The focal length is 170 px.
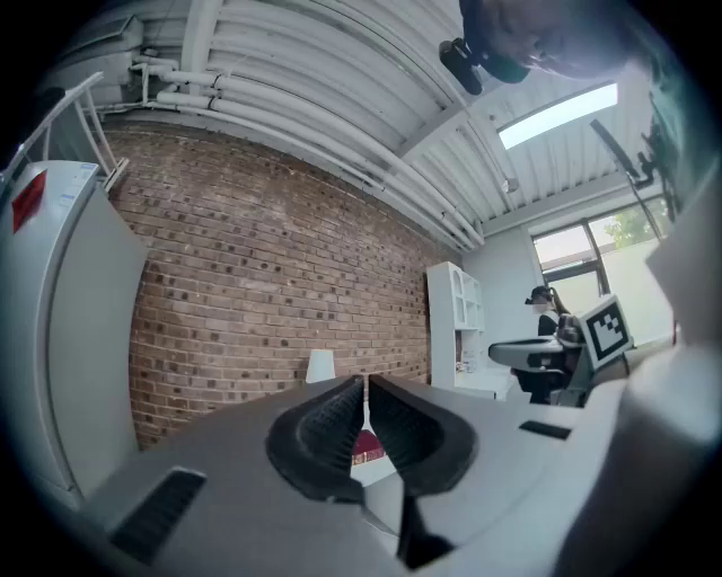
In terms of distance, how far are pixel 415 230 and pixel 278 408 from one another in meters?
2.14

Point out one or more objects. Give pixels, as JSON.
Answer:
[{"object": "red book", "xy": [367, 447]}]

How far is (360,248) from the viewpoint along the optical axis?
1.34 meters

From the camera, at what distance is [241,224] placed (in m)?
0.83

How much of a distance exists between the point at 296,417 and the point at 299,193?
4.509 feet

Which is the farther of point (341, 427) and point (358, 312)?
point (358, 312)

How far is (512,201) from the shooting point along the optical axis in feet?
6.13

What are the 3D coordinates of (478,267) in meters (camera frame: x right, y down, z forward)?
(1.877, -0.380, 2.468)

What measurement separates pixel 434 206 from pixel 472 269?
1.35m

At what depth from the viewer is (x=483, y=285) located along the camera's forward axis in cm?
237.1

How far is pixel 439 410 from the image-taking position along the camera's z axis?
6.0 centimetres

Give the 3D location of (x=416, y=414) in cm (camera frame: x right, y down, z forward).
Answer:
(2.3, 5.5, 6.4)

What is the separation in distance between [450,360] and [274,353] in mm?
1412

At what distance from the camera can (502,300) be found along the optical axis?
211.9cm

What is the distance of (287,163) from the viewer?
107.5cm

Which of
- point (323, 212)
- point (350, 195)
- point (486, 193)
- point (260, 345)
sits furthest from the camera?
point (486, 193)

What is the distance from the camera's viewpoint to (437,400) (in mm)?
69

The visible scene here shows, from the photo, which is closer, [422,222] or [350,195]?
[350,195]
